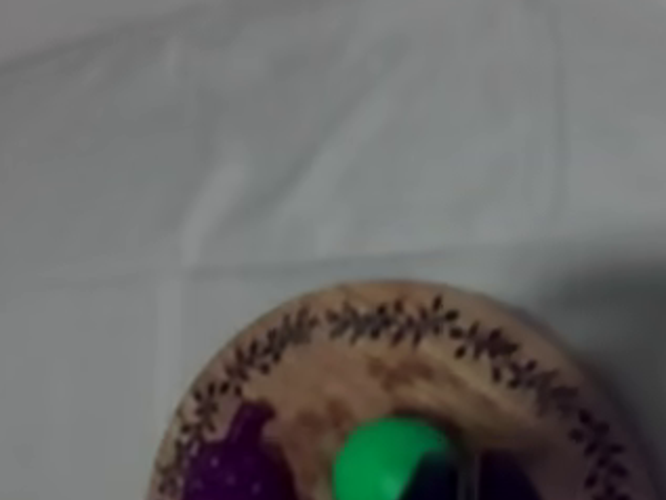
Q: distance from camera to the board at (400, 314)? A rough figure will do.
A: The distance between the lens and the board at (400, 314) is 42 cm.
Q: distance from camera to pixel (110, 404)? A rough figure will do.
A: The distance between the lens and pixel (110, 404) is 52 cm.
Q: distance from camera to pixel (242, 112)? A rough figure will do.
A: The distance between the lens and pixel (242, 112) is 52 cm.
Q: distance from camera to pixel (547, 160)? A rough figure will do.
A: The distance between the lens and pixel (547, 160) is 42 cm.
Q: distance from camera to pixel (652, 89)? A rough figure will do.
A: The distance between the lens and pixel (652, 89) is 40 cm.
